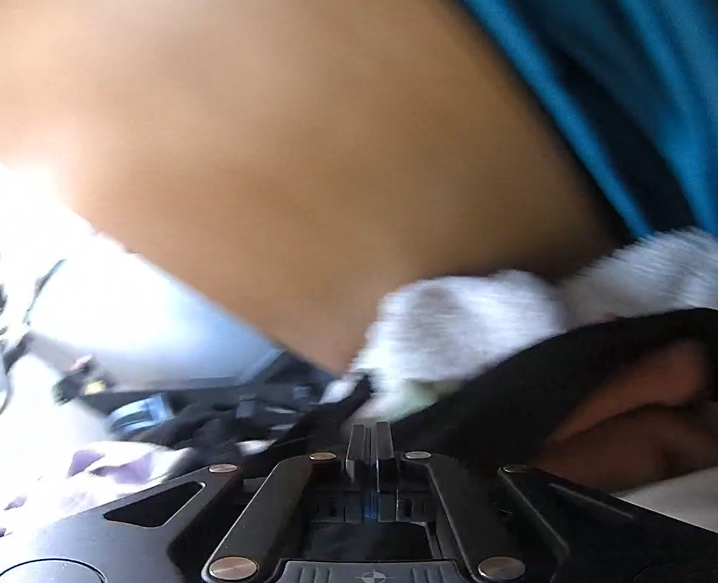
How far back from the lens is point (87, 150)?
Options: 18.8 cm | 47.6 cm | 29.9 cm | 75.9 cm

29.9 cm

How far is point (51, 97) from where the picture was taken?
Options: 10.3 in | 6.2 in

10.3 in

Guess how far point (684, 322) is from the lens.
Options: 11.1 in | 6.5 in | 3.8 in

6.5 in

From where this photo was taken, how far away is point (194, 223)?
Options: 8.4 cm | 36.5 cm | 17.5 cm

36.5 cm

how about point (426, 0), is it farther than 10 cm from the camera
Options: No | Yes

Yes

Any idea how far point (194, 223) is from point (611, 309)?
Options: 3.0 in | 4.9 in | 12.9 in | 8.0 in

12.9 in

